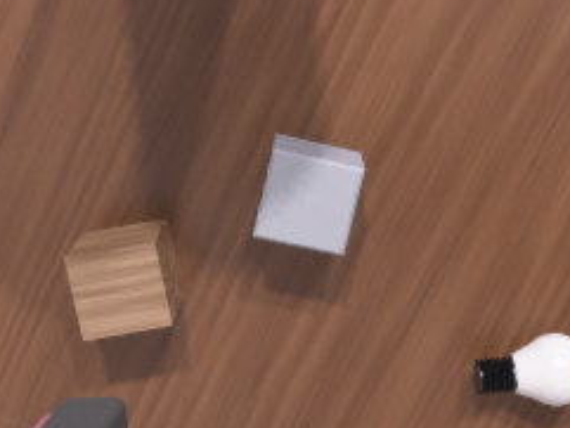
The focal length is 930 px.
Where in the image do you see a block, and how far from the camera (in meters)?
[308,195], 0.266 meters

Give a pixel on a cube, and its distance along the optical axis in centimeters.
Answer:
[124, 280], 27.5 centimeters

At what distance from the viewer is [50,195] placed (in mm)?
296

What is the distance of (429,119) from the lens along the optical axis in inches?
11.30

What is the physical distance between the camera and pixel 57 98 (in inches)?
11.34

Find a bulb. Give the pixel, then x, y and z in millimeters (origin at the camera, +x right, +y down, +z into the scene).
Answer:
(538, 370), at (80, 49, 287)

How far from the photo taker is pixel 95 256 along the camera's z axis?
27.3 cm

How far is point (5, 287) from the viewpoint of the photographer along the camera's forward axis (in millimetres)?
303

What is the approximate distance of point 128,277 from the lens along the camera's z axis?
0.902 ft

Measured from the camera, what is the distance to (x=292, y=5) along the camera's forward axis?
279 mm
